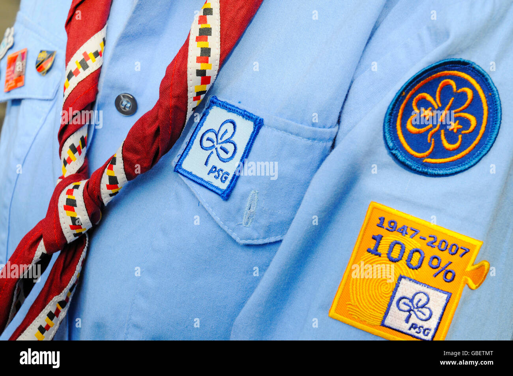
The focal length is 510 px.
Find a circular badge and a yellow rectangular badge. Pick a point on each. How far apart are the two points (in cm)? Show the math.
Circular badge: at (444, 118), depth ≈ 23.1 cm
Yellow rectangular badge: at (406, 276), depth ≈ 23.1 cm
Difference across the image ≈ 7.3 cm
Depth difference = 23.1 - 23.1 = 0.0 cm
Distance = √(difference across the image² + depth difference²) = √(7.3² + 0.0²) = 7.3 cm
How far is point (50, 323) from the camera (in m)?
0.266
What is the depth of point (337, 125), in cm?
24.7
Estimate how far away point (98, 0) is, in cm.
28.3
